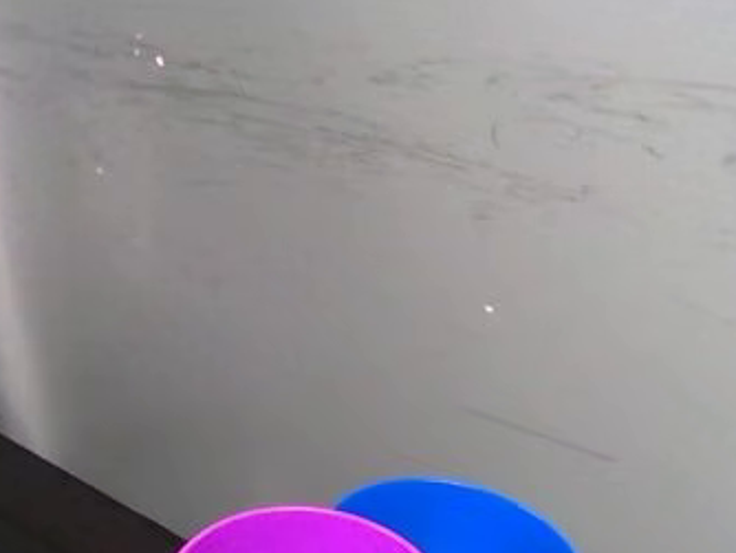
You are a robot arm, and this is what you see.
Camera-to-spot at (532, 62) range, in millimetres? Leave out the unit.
586
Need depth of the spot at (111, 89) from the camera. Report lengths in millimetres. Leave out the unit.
783
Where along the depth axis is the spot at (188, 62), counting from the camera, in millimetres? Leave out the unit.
727
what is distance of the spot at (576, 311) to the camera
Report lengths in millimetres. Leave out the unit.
625
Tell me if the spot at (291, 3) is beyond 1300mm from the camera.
no
